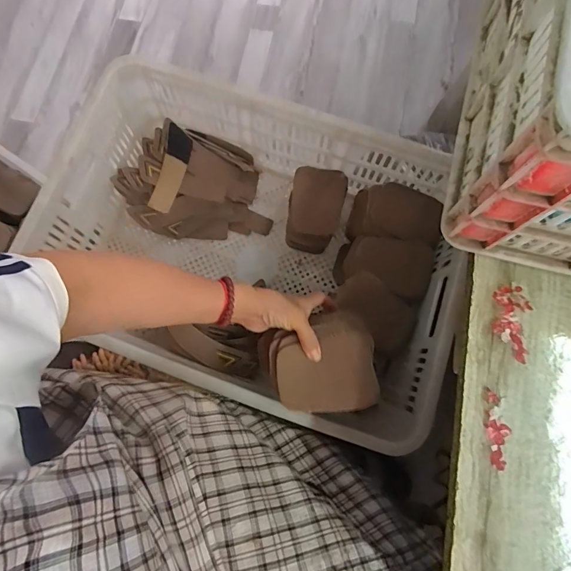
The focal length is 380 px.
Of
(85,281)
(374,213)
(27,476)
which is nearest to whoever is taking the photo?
(27,476)

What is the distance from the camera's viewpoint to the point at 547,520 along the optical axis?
1.084 ft

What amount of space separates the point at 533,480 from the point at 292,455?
0.254 m

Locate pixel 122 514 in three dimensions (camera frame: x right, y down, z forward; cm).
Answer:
(-9.8, 13.7, 23.0)

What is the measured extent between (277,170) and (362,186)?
17.2cm

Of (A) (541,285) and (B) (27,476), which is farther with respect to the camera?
(A) (541,285)

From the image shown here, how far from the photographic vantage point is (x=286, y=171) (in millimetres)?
761

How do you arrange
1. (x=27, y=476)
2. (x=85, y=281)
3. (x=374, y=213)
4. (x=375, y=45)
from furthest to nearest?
(x=375, y=45), (x=374, y=213), (x=85, y=281), (x=27, y=476)

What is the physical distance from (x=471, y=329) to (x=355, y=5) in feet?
3.977

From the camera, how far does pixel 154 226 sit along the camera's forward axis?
692 millimetres

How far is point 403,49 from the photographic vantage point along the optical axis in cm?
110.0

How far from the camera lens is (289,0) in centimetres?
120.6

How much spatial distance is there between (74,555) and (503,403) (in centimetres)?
34.4

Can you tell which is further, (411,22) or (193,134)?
(411,22)

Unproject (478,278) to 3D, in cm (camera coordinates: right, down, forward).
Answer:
(18.8, -0.6, 37.8)

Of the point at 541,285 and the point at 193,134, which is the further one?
the point at 193,134

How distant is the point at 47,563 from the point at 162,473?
16.4cm

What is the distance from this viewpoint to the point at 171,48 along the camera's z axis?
1.185m

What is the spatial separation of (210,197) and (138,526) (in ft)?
1.820

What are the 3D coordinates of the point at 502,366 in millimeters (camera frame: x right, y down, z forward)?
(200, 75, 360)

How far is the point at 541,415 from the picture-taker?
0.352 m

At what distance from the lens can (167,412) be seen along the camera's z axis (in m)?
0.364

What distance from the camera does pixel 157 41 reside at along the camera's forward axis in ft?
3.899
